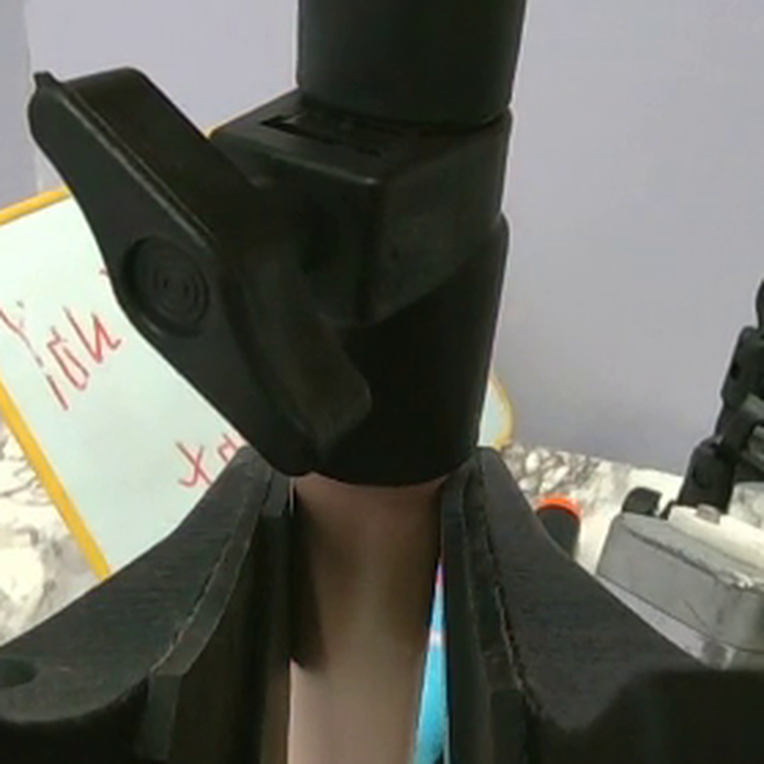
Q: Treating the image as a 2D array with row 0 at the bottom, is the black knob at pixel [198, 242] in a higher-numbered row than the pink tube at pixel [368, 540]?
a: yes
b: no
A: a
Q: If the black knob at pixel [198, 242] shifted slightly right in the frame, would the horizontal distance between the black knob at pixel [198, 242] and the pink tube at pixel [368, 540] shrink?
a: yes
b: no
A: a
